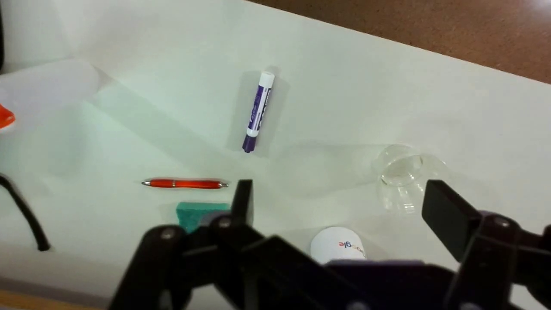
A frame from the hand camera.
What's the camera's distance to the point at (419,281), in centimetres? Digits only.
8.8

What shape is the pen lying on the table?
The pen is long and thin, with narrow ends.

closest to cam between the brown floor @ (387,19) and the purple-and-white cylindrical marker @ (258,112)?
purple-and-white cylindrical marker

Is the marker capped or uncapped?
Capped

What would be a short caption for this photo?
Robot gripper above a white table with assorted items

